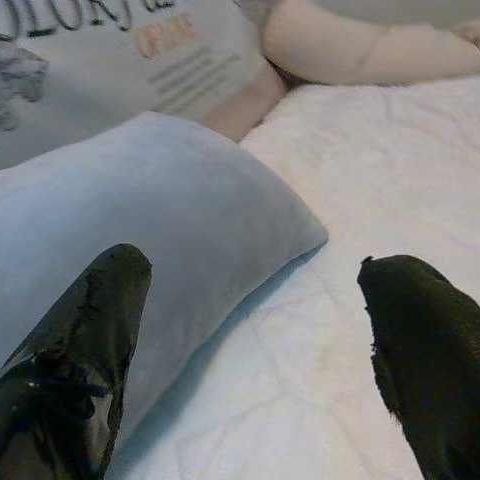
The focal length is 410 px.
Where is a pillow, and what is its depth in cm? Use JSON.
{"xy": [324, 47], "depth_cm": 90.2}
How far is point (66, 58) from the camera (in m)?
0.47
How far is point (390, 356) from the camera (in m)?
0.09
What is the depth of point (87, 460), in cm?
6.5
